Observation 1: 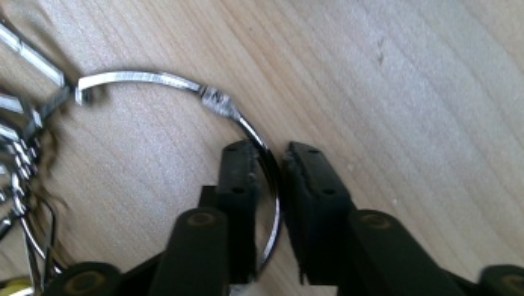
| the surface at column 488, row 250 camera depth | 12.4 cm |
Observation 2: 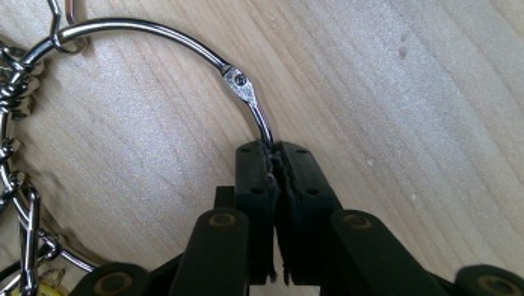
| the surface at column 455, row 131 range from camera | 12.4 cm |
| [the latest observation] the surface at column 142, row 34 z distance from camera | 10.9 cm |
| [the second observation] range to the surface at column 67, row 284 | 12.9 cm |
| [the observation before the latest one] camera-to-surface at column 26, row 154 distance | 10.3 cm |
